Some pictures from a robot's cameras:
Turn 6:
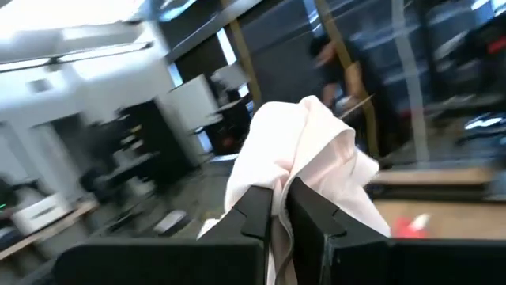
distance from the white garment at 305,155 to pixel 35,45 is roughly 4.3 m
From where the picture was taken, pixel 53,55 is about 3.3 m away.
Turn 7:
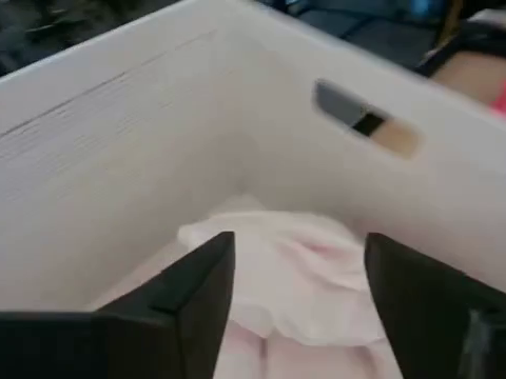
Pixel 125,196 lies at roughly 0.3 m from the camera.
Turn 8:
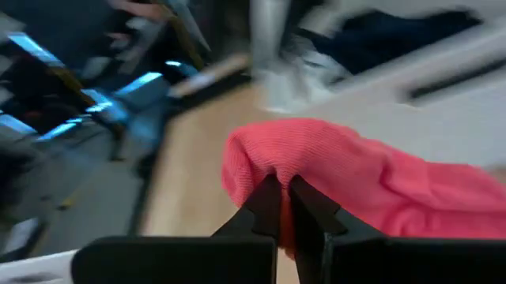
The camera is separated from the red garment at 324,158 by 0.1 m.
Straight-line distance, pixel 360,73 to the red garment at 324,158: 0.3 m.
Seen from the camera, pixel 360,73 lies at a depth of 0.3 m.
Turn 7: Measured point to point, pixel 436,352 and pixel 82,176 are 0.3 m apart.
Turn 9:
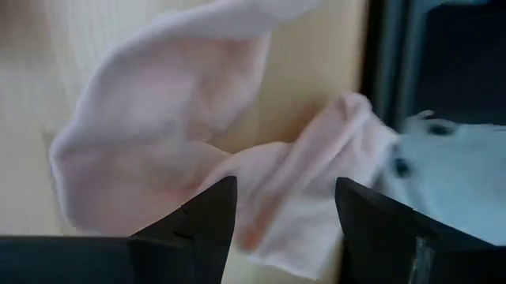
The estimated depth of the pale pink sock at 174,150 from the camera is 0.1 m.
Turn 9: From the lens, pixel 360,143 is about 0.1 m away.
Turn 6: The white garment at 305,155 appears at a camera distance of 0.1 m.
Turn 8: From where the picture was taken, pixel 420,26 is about 0.3 m away.
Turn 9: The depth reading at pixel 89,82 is 0.1 m.
